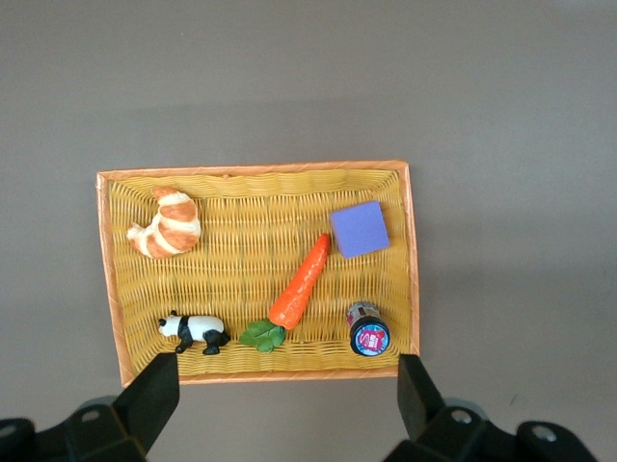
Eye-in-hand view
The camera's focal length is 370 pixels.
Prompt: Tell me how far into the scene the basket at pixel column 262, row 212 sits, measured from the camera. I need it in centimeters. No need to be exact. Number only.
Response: 53

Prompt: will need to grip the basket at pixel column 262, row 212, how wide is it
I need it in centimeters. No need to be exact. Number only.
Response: 28

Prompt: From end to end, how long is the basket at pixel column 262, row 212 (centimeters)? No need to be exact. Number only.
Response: 40

